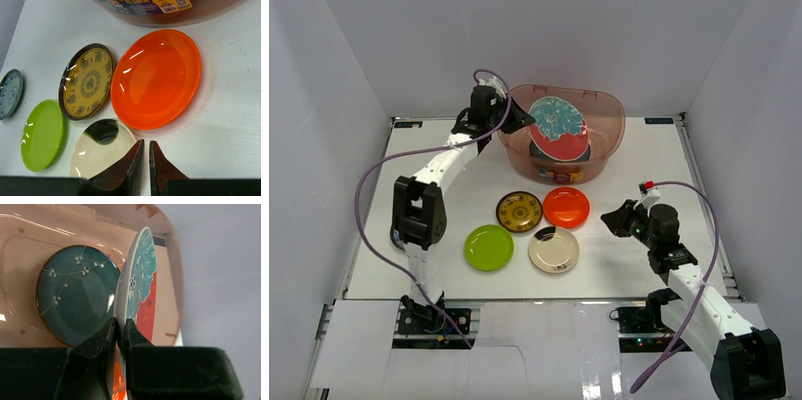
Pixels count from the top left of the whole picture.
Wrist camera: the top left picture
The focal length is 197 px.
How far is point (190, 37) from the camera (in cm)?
27.7
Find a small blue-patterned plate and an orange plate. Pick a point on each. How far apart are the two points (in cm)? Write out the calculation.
Small blue-patterned plate: pixel (7, 93), depth: about 57.3 cm
Orange plate: pixel (155, 78), depth: about 28.9 cm
Difference in the image plane: about 43.7 cm
Depth difference = 57.3 - 28.9 = 28.4 cm
Distance = sqrt(difference in the image plane^2 + depth difference^2) = sqrt(43.7^2 + 28.4^2) = 52.1 cm
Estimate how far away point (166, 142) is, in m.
0.26
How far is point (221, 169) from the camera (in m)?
0.22
